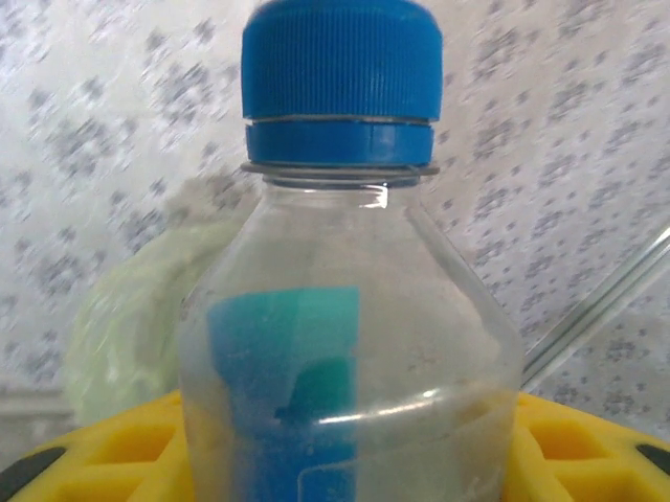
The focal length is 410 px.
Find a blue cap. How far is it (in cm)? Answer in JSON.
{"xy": [342, 73], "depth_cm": 6.2}
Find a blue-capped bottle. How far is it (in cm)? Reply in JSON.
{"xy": [350, 360], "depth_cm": 5.9}
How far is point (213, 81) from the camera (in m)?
0.303
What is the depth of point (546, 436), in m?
0.069
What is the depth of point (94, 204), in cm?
33.3
